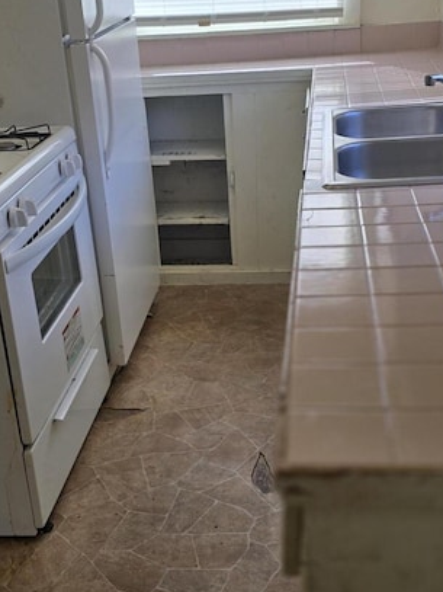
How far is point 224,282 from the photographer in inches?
146

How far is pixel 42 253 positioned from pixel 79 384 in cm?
49

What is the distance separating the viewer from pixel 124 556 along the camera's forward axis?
2.10 m

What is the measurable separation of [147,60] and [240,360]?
1574 millimetres

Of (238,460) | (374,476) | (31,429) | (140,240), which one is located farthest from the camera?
(140,240)

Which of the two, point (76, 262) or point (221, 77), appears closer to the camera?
point (76, 262)

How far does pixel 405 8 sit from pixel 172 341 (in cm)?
187

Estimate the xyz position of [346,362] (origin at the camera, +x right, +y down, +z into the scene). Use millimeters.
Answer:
(171, 91, 1080)

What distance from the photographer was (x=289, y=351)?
1.12 meters

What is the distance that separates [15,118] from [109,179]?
37 cm

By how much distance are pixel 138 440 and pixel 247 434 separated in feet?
1.17

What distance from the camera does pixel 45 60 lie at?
2433 mm

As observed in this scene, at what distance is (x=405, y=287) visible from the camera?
1.30 meters

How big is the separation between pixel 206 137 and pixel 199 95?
1.17 ft

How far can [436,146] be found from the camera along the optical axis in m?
2.23

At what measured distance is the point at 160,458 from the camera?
2.49 metres

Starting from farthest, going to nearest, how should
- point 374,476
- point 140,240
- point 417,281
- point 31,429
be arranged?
point 140,240 → point 31,429 → point 417,281 → point 374,476

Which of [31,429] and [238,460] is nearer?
[31,429]

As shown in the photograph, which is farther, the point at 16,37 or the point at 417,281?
the point at 16,37

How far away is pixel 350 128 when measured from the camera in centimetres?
253

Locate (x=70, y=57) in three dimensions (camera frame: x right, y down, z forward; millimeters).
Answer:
(-473, -746, 2438)

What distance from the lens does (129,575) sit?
203 centimetres

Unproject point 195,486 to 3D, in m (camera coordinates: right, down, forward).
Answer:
(-0.08, 0.56, 2.35)
